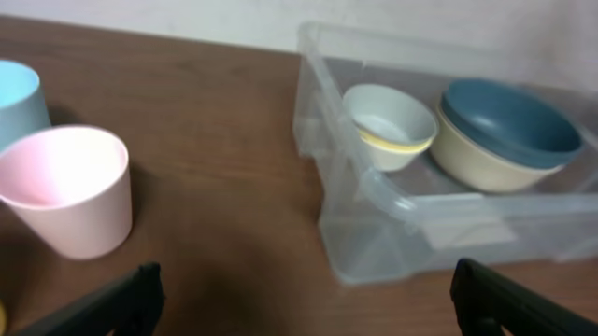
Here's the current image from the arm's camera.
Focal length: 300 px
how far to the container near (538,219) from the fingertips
21.5 centimetres
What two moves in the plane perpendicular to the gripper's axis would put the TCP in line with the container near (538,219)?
17.5 centimetres right; 5.8 centimetres down
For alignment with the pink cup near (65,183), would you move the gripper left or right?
Left
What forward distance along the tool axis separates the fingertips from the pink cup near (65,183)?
14.2 centimetres
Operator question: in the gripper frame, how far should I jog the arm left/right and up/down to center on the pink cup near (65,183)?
19.0 centimetres left; 4.5 centimetres down
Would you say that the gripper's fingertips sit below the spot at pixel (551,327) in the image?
No
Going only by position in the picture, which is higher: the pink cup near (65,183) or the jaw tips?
The pink cup near (65,183)
